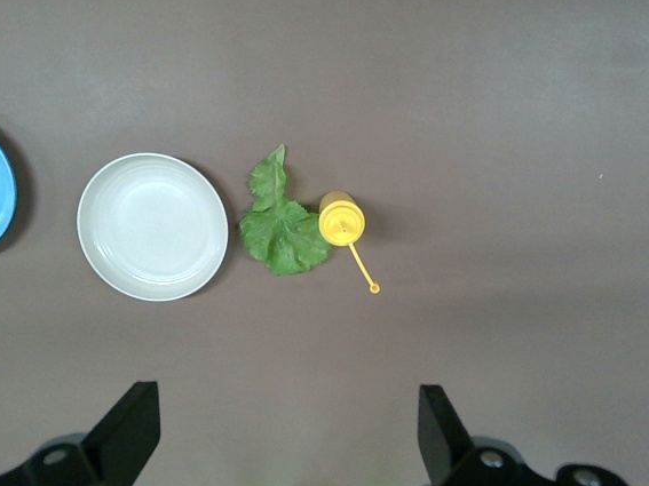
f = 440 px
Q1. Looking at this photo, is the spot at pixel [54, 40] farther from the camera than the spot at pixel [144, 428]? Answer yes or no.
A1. Yes

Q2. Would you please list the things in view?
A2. Plate, leaf, capped yellow object, partial blue object, black gripper fingers

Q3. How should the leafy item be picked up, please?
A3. Gently, with a light grip

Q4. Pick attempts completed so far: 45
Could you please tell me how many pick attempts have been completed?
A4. 45 pick attempts

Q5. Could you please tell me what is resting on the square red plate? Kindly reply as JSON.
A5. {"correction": "The full plate in view is round and white, not square and red.", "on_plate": "nothing"}

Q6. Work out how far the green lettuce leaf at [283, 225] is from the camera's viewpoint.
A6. 58.6 centimetres

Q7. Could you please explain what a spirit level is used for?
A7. A spirit level is used to check whether a surface is perfectly horizontal or vertical.

